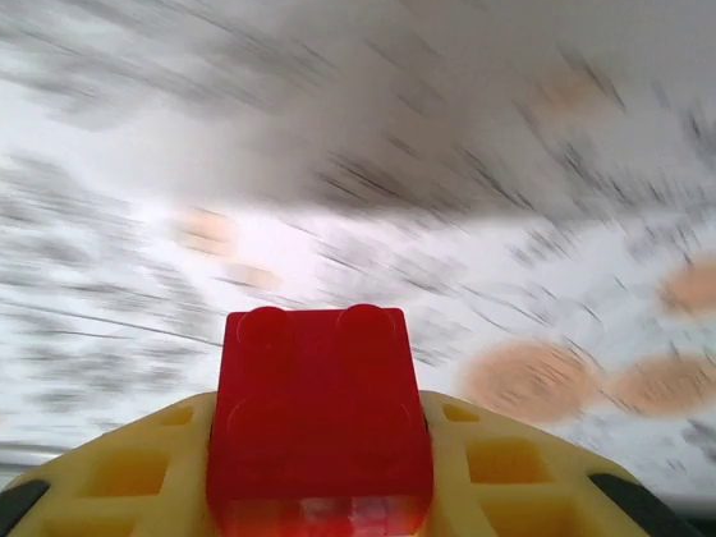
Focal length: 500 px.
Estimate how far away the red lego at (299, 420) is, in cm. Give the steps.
Actual size ≈ 3.1 cm
Endpoints: (214, 420), (423, 420)
Size in the image = 423 − 214 = 209 px
Distance = focal length × actual size ÷ size in the image = 500 × 3.1 ÷ 209 = 7.4 cm
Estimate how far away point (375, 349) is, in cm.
8.1
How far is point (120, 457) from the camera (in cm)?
6.8
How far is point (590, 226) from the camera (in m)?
0.12
